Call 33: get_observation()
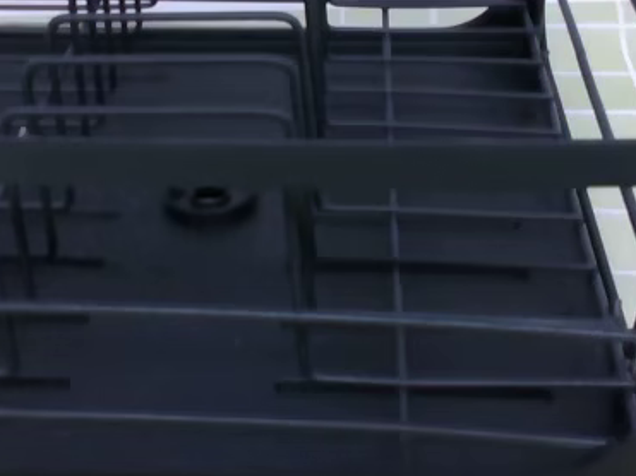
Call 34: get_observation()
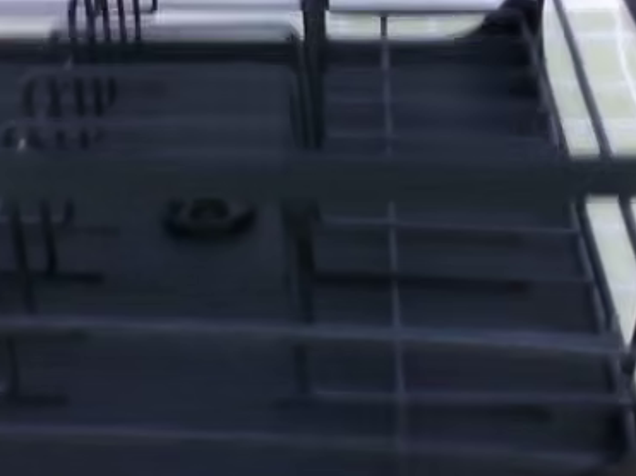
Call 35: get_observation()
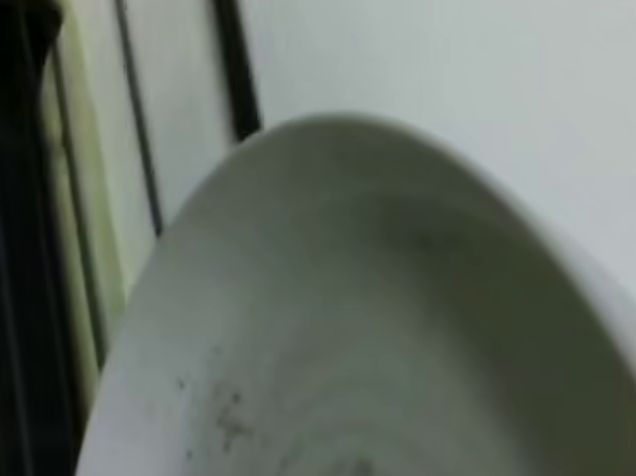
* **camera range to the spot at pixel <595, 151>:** 11.9 inches
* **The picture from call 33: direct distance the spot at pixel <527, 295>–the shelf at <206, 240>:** 4.6 inches
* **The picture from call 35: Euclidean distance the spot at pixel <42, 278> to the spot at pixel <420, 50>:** 7.0 inches
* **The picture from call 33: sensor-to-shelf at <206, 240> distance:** 15.2 inches
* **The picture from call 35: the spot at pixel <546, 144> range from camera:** 12.3 inches
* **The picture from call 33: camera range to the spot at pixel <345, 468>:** 11.7 inches
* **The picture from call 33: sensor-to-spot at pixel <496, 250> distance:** 15.0 inches
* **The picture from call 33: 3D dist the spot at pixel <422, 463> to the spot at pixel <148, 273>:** 5.0 inches
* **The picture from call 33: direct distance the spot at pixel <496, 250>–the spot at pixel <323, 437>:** 4.5 inches
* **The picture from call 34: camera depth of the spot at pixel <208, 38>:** 20.3 inches
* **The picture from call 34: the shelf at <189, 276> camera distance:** 14.8 inches
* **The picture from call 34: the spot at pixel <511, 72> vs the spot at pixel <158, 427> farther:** the spot at pixel <511, 72>
